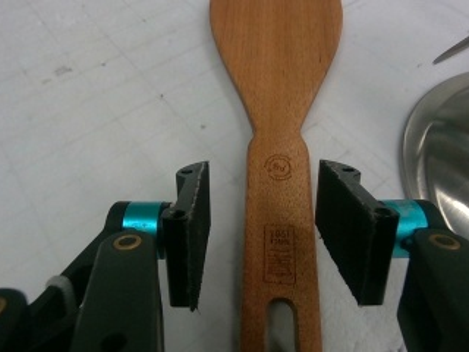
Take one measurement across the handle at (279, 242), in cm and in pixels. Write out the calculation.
True size ~ 2.3 cm
Edge pixels: (245, 244), (314, 241)
Apparent size = sqrt((314 - 245)**2 + (244 - 241)**2) = 69 px
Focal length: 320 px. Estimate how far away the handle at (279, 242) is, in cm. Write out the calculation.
Distance = focal length * true size / apparent size = 320 * 2.3 / 69 = 10.7 cm
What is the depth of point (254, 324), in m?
0.097
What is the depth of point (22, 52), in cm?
17.3
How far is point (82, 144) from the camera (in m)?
0.141
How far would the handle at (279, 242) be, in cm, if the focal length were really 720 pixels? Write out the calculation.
Distance = focal length * true size / apparent size = 720 * 2.3 / 69 = 24.0 cm
